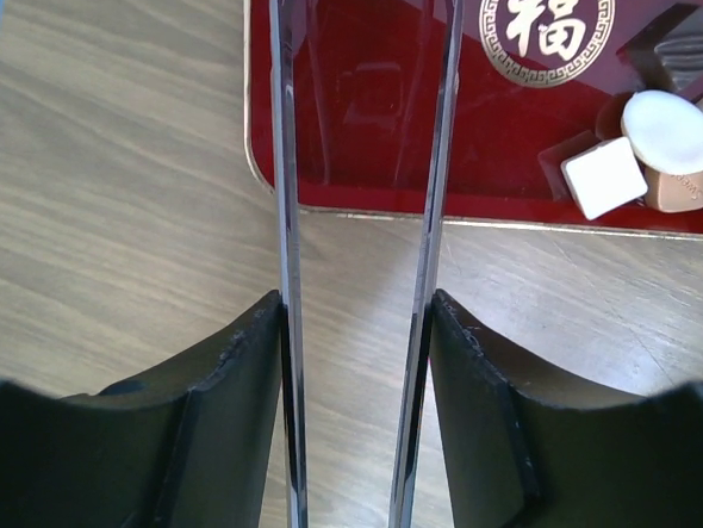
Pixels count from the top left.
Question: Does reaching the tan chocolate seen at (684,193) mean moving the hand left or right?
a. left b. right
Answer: b. right

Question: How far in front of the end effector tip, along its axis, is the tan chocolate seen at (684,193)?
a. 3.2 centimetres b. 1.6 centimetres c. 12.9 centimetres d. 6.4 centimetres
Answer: d. 6.4 centimetres

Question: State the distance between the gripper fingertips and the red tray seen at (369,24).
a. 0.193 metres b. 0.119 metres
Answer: b. 0.119 metres

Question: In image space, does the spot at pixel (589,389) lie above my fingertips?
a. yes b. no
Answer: b. no

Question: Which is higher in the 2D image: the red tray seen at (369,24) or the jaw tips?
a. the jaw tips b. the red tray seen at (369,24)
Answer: b. the red tray seen at (369,24)

